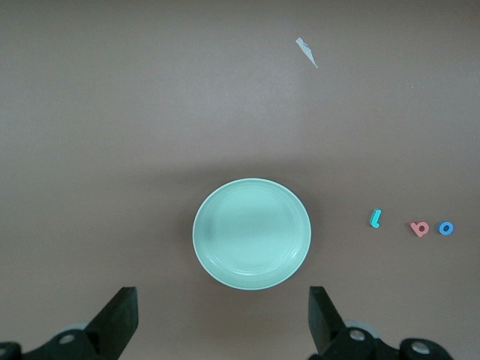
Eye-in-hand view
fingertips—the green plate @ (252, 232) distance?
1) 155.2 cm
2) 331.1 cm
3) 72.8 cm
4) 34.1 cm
4) 34.1 cm

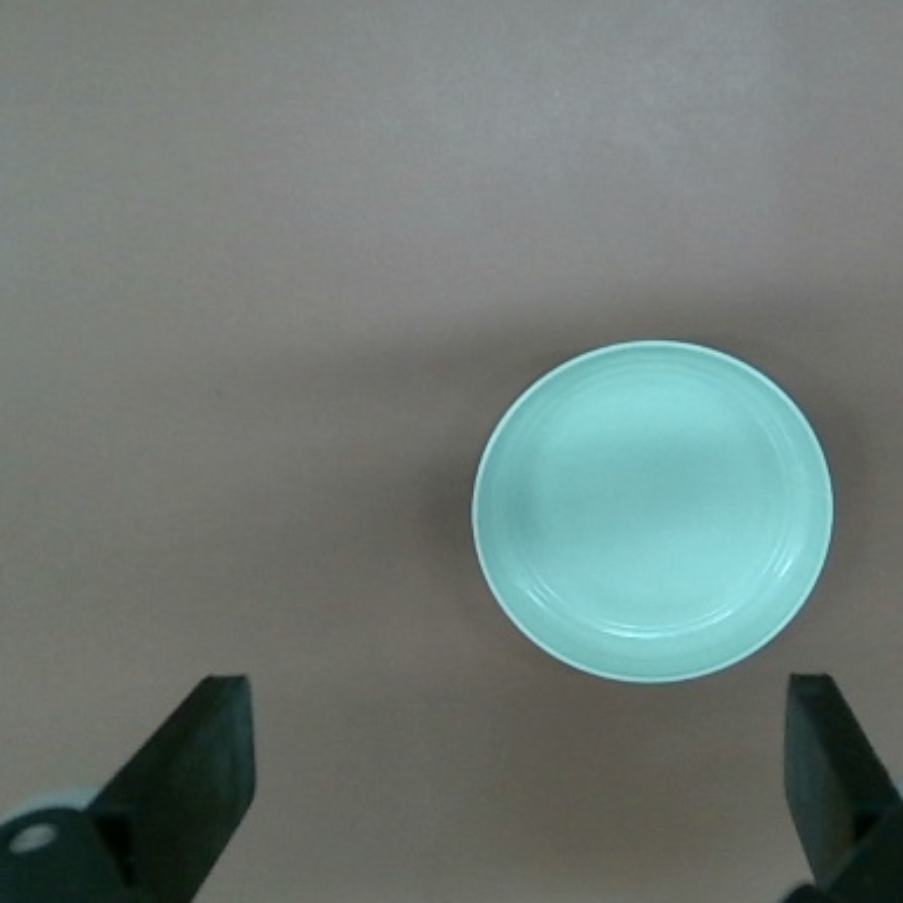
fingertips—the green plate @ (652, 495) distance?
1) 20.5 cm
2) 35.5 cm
2) 35.5 cm

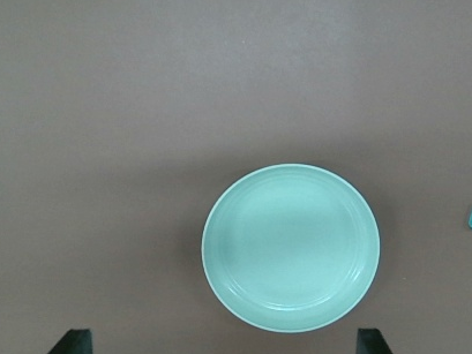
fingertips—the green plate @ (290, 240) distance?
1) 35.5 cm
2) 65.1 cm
1) 35.5 cm

